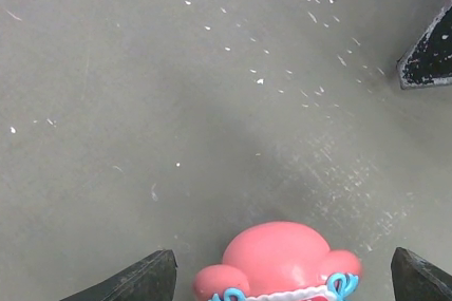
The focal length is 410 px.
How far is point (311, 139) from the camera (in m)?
0.193
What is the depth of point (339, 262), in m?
0.135
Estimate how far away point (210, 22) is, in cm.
19.6
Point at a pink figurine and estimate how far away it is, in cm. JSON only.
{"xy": [279, 283], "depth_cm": 12.7}
